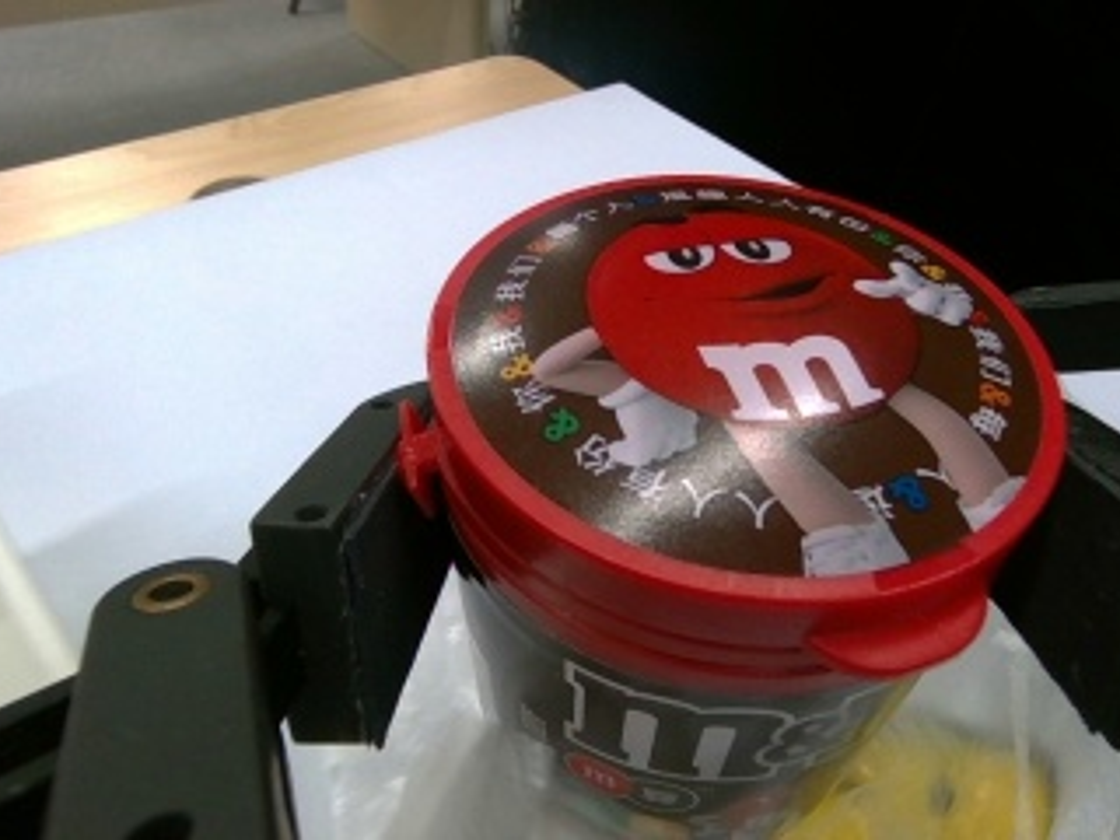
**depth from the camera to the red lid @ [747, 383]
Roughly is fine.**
8cm

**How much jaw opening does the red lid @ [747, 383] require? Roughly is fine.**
6cm

